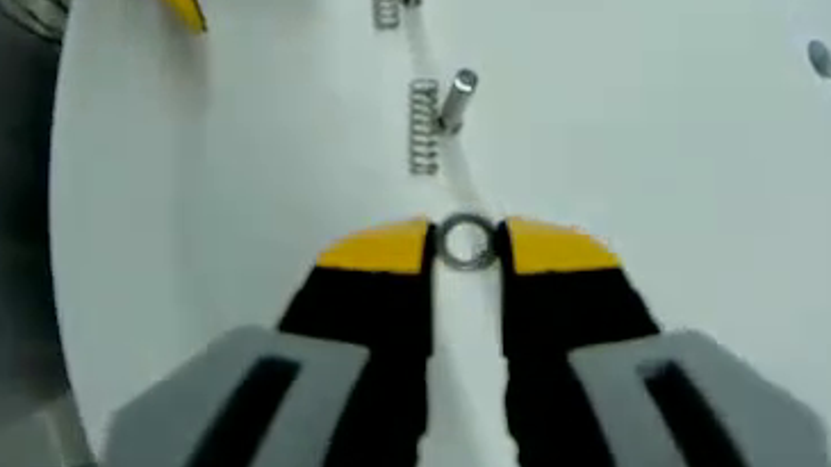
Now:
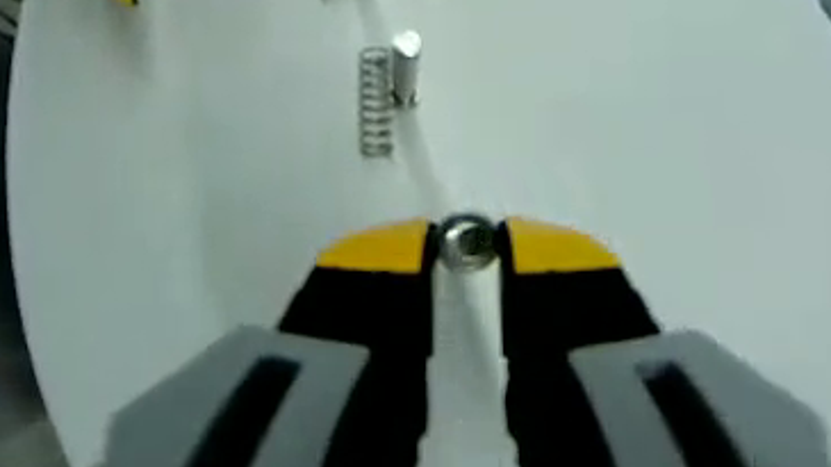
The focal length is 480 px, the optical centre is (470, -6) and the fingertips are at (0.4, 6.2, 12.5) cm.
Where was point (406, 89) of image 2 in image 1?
[454, 117]
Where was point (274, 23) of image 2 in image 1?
[330, 53]
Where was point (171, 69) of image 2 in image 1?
[228, 87]
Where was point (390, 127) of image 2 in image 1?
[436, 149]
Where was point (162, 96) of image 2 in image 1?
[217, 113]
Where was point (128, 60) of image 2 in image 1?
[184, 76]
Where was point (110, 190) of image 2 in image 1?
[161, 196]
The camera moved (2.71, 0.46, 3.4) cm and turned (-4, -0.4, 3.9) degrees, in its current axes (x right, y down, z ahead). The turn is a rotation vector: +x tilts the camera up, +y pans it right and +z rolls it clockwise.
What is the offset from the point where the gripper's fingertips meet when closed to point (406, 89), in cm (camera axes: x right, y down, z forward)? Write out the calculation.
Match in image 1: (454, 117)
Lens distortion: small
Corrected for the turn = (454, 117) rotated by (4, 0.4, -3.9) degrees = (465, 83)
Disparity in x = 465 - 406 = 59 px
Pixels from centre = 465 - 470 = -5 px
Depth = (focal length · move right - pixels from centre · move ahead) / disparity = (480 · 2.71 - (-5) · 3.4) / 59 = (1300.8 - (-17)) / 59 = 1317.8 / 59 = 22.3 cm
Right of the camera = (x - centre x) · depth / focal length = (406 - 470) · 22.3 / 480 = -3.0 cm
Down from the camera = (y - centre y) · depth / focal length = (89 - (-6)) · 22.3 / 480 = 4.4 cm
Offset = (right, down, depth) - fingertips = (-3.0, 4.4, 22.3) - (0.4, 6.2, 12.5) = (-3.4, -1.8, 9.8) cm
Between the fingers? no
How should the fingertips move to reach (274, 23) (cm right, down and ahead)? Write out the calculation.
Match in image 1: (330, 53)
Lens distortion: too large to triangulate
Estimated depth ≈ 24.3 cm
Right of the camera ≈ -10.5 cm
Down from the camera ≈ 1.6 cm
Offset = (right, down, depth) - fingertips = (-10.5, 1.6, 24.3) - (0.4, 6.2, 12.5) = (-10.9, -4.6, 11.8) cm
Between the fingers? no
